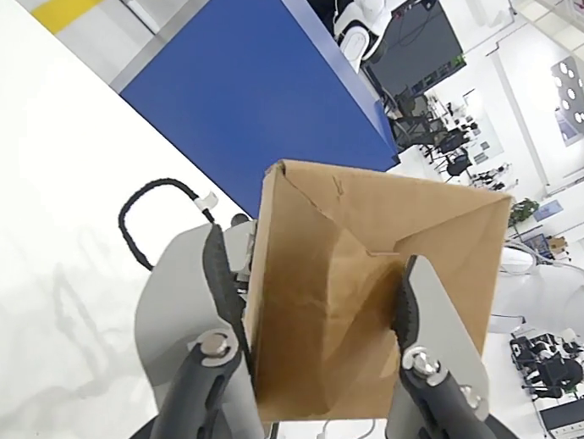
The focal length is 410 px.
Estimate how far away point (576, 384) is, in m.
5.57
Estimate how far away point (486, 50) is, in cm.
584.2
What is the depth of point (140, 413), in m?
0.34
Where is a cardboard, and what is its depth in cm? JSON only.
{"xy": [336, 236], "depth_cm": 12.0}
